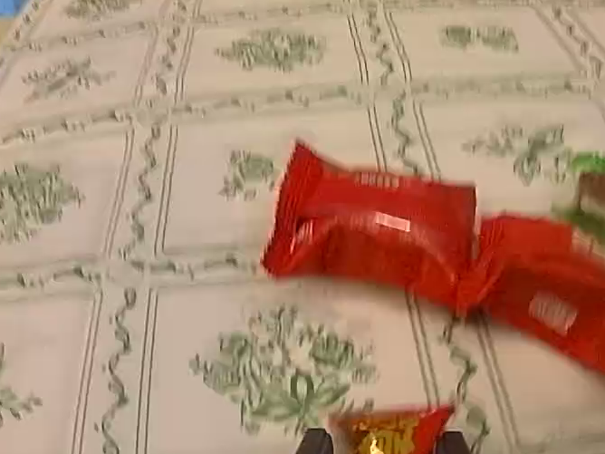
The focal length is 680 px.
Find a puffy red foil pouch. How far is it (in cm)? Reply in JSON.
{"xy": [367, 226], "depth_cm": 20.1}
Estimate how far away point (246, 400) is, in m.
0.189
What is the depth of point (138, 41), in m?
0.321
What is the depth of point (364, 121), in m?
0.274
